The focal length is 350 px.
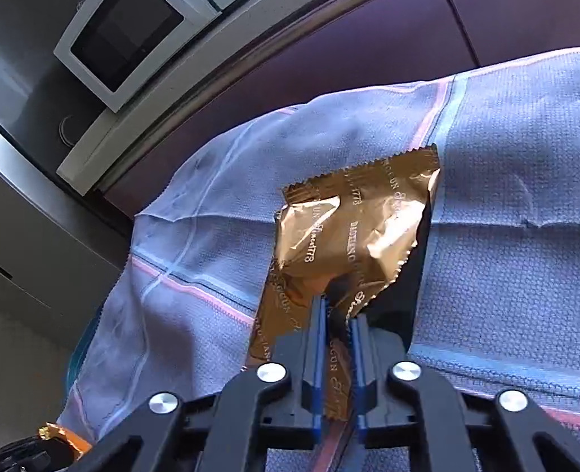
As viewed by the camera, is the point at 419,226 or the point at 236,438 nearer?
the point at 236,438

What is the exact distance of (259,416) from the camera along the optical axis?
67 mm

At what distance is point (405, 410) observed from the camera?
0.221 feet

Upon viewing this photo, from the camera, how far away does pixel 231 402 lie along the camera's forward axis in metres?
0.069

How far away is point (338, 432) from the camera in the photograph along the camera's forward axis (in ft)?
0.362

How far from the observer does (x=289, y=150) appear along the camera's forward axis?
0.213 metres

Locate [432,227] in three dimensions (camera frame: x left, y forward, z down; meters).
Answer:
(-0.056, 0.129, -0.003)

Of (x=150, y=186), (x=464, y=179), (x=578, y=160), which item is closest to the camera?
(x=578, y=160)

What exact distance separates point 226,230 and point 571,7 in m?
0.535

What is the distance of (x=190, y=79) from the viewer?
45.9cm

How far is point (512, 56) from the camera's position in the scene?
36.5 centimetres

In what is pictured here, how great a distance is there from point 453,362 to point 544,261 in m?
0.046

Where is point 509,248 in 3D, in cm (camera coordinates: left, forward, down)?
(-7.7, 10.4, 0.5)

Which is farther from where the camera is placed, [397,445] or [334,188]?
[334,188]

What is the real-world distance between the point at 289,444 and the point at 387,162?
0.104 m

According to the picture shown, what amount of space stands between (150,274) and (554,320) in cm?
24.4

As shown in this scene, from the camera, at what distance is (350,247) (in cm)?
11.8
